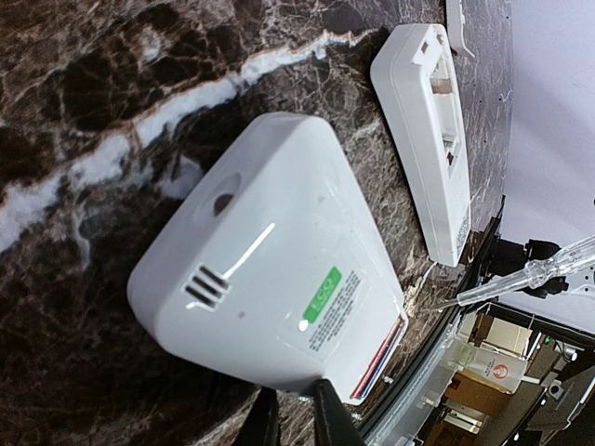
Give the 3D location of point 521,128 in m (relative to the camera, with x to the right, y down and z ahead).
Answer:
(0.469, -0.194, 0.509)

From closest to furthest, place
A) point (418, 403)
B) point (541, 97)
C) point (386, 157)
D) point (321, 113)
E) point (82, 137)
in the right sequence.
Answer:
point (82, 137) < point (321, 113) < point (386, 157) < point (418, 403) < point (541, 97)

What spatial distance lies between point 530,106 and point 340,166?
657 millimetres

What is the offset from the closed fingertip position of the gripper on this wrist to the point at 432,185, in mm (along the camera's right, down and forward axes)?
(59, -71, 35)

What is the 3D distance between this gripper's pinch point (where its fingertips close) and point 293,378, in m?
0.019

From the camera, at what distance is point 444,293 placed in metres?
0.284

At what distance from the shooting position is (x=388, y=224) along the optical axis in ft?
0.449

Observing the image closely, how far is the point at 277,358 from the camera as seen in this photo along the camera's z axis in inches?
2.77

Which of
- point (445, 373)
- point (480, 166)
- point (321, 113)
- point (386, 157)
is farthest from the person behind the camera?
point (445, 373)

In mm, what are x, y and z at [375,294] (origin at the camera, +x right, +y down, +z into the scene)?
(28, 23, 101)

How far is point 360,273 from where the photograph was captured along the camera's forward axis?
0.088 m

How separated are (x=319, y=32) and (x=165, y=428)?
11.8cm

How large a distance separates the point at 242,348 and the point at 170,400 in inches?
1.25

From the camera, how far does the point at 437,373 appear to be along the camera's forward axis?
1.404 feet

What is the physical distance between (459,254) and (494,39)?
10.80 inches

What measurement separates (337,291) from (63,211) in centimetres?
6.5

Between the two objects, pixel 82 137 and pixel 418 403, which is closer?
pixel 82 137

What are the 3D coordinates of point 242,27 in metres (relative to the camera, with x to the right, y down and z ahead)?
(-0.010, -0.043, 0.060)

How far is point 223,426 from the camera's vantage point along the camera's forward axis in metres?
0.089

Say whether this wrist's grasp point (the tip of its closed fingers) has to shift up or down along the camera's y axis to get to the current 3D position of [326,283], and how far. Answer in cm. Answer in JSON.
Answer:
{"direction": "up", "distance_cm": 4.0}

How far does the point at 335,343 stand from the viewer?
0.089 m

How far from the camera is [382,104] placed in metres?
0.102

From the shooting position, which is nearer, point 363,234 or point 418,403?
point 363,234

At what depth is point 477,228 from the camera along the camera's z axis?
35.0cm

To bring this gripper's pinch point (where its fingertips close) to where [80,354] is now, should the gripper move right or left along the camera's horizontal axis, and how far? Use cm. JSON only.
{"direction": "left", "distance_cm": 4.5}

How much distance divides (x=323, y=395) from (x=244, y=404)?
0.032 metres

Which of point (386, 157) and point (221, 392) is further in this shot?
point (386, 157)
